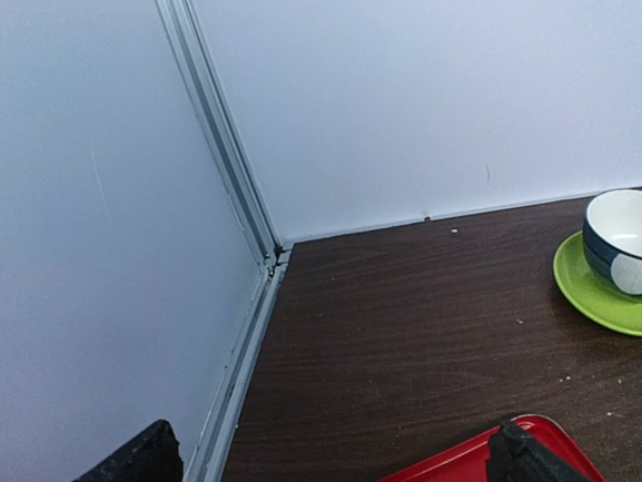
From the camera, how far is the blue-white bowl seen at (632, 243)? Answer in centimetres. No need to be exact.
27 cm
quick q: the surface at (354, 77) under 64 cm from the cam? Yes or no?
yes
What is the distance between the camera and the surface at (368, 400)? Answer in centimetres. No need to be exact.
26 cm
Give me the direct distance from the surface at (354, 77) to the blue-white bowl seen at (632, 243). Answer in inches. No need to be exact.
14 in
